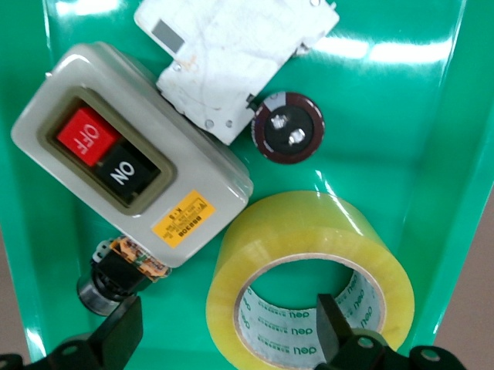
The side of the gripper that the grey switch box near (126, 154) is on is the left.
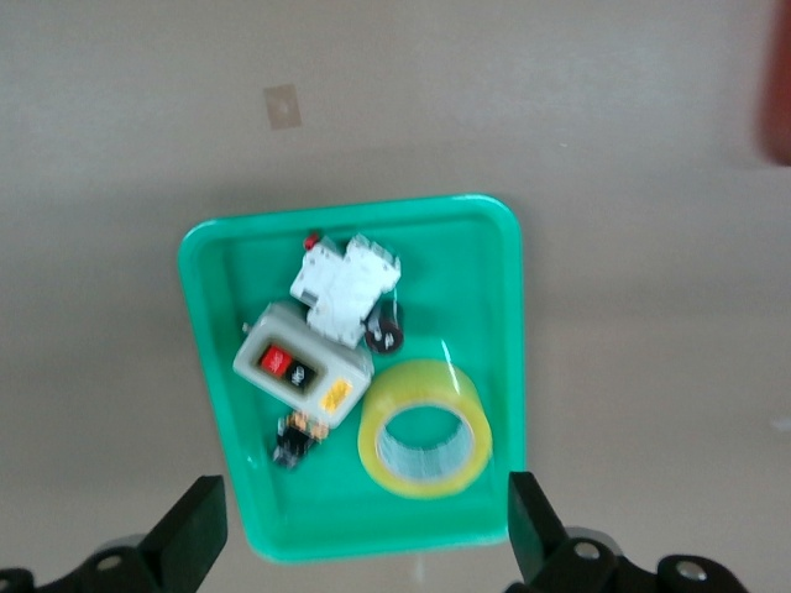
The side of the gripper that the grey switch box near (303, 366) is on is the left.
